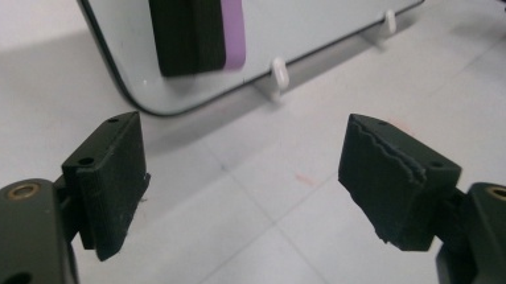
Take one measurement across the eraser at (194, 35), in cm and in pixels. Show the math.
Real size ≈ 4.9 cm
Opposite edges: (155, 39), (243, 31)
Size in pixels = sqrt((243 - 155)^2 + (39 - 31)^2) = 88 px
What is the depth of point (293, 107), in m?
0.239
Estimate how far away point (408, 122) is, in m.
0.252
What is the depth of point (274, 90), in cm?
23.2
